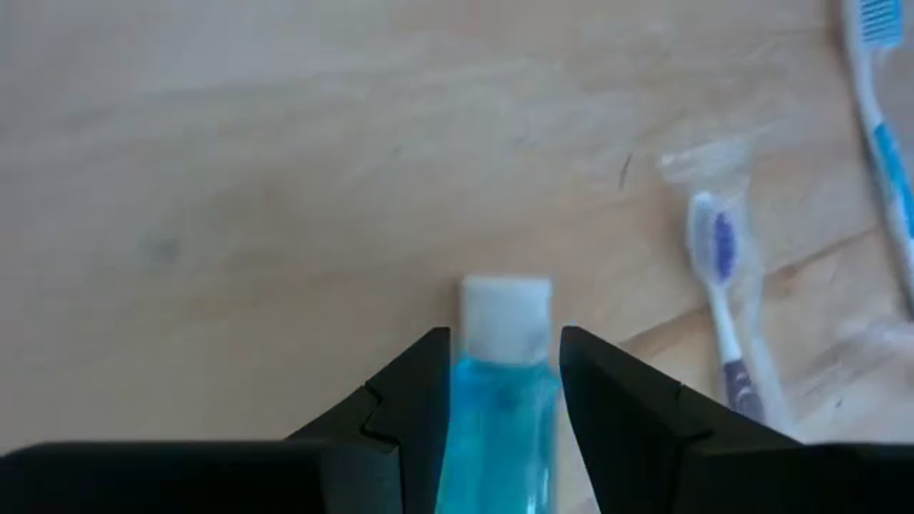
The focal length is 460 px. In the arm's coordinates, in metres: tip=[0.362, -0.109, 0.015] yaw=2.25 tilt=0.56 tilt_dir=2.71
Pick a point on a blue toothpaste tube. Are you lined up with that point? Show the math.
Blue toothpaste tube: pixel (501, 414)
Where the gripper would land: (486, 334)
Error right in the picture ≈ 0.002 m
Error up in the picture ≈ -0.021 m
Picture right, in the arm's axes = (cos(yaw), sin(yaw)) = (cos(2.25), sin(2.25)) = (-0.628, 0.778)
Picture up, in the arm's axes = (-sin(yaw), cos(yaw)) = (-0.778, -0.628)
Move = error right × picture right + error up × picture up = 0.002 × (-0.628, 0.778) + (-0.021) × (-0.778, -0.628) = (0.015, 0.015) m
Goal = tip + move = (0.362, -0.109) + (0.015, 0.015) = (0.377, -0.094) m
Length of the move = √(0.015² + 0.015²) = 0.021 m
Lined up (within 0.02 m)? 0.021 ≥ 0.02, so no
